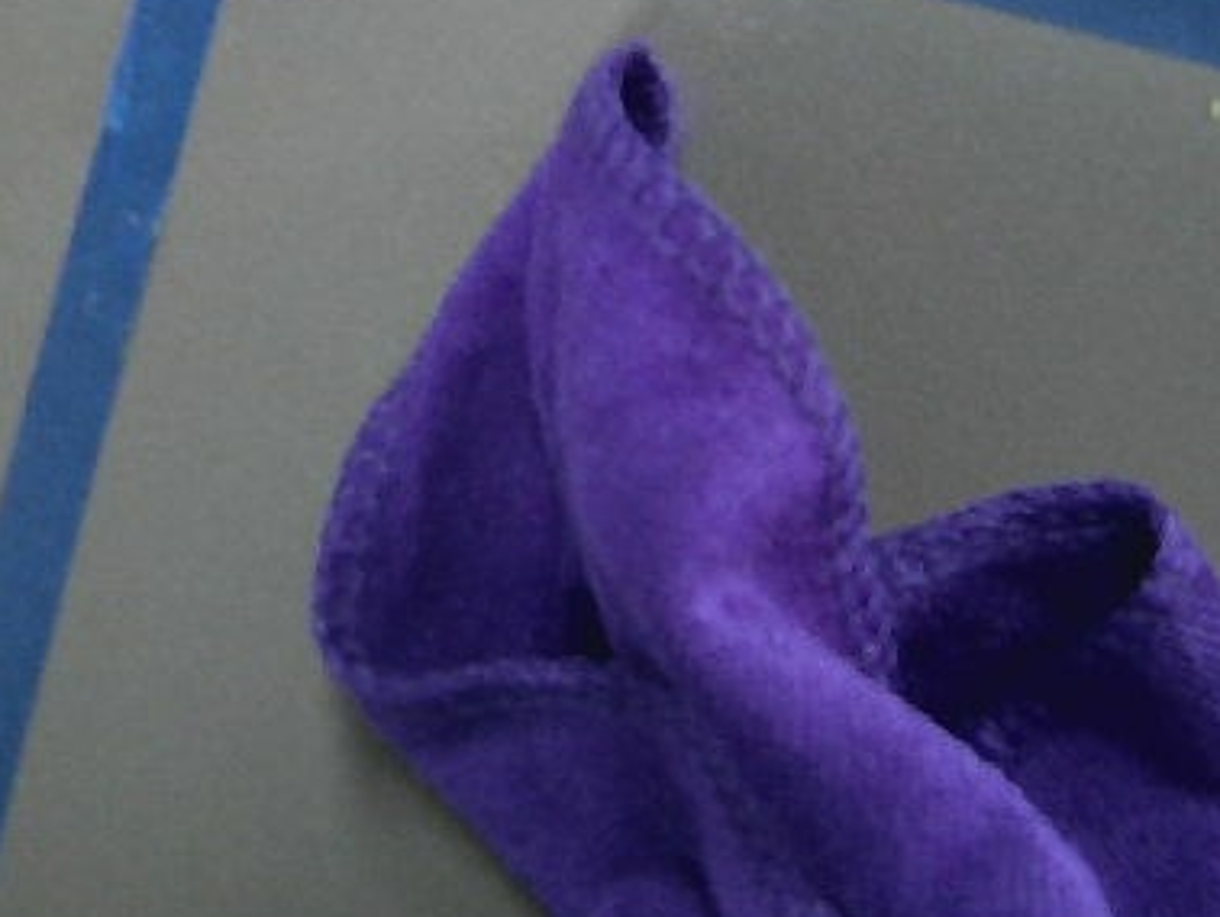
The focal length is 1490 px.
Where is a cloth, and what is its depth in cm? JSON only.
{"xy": [944, 815], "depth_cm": 13.0}
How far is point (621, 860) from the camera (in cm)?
15.6
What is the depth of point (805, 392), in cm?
13.9
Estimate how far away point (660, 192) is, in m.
0.139
